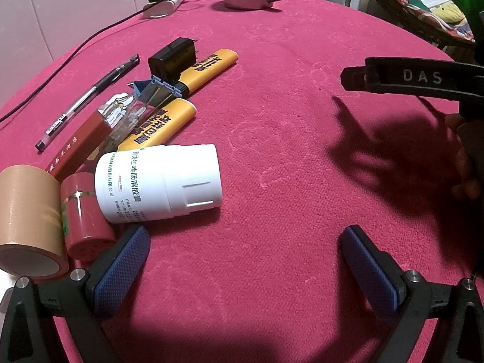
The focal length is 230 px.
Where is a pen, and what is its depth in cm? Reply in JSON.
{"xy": [88, 100], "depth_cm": 17.7}
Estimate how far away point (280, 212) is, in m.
0.120
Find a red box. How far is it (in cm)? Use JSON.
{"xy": [77, 145], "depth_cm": 11.1}
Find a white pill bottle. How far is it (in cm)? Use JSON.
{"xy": [159, 182], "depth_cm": 9.4}
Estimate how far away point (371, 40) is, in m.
0.258
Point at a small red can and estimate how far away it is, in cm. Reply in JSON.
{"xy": [84, 216], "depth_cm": 8.8}
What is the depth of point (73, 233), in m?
0.081
